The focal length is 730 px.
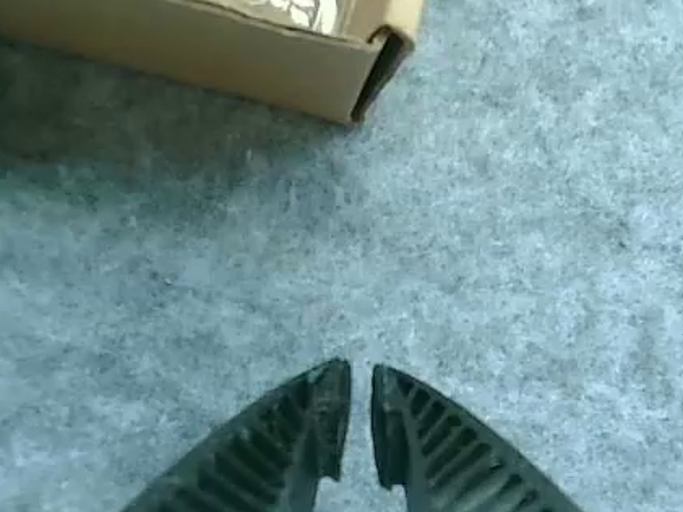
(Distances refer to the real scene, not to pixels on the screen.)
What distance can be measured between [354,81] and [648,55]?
8.3 centimetres

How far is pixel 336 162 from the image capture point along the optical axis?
155mm

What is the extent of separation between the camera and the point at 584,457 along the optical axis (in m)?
0.150

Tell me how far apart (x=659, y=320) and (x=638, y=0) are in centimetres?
8.0

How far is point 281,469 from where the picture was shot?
10.2 centimetres

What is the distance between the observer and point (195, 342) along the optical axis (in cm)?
14.4

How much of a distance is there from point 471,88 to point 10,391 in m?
0.111

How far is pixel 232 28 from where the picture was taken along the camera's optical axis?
121mm

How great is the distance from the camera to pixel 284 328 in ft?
0.482

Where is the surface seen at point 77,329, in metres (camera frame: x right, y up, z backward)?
(-0.049, -0.014, -0.142)

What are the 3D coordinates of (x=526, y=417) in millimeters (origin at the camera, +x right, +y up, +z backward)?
(38, -34, -150)

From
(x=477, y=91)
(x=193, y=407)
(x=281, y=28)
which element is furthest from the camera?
(x=477, y=91)

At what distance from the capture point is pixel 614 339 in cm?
15.6

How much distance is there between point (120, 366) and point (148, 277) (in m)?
0.017

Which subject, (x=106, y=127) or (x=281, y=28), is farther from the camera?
(x=106, y=127)

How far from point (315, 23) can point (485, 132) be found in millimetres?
44

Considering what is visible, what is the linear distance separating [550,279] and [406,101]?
5.1cm

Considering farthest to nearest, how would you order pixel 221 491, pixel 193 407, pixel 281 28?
pixel 193 407 → pixel 281 28 → pixel 221 491

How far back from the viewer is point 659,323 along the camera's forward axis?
15.8 centimetres

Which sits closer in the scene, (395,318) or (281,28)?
(281,28)

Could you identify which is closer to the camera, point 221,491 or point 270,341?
point 221,491

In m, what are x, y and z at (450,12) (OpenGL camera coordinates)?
(0.025, 0.056, -0.167)

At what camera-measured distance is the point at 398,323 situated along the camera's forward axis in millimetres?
150
